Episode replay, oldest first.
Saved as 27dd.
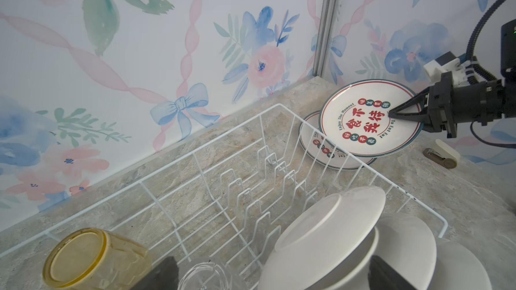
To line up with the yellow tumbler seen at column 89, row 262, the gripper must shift left.
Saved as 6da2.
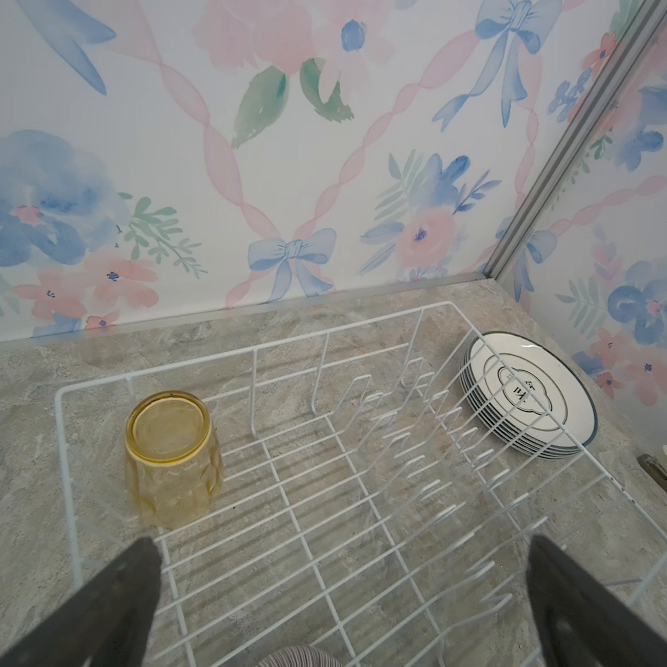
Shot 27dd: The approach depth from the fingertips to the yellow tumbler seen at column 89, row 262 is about 0.09m.
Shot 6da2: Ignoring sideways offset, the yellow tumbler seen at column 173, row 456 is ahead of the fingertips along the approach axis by 0.16m.
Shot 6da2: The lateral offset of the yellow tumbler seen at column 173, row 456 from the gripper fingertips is 0.13m to the left.
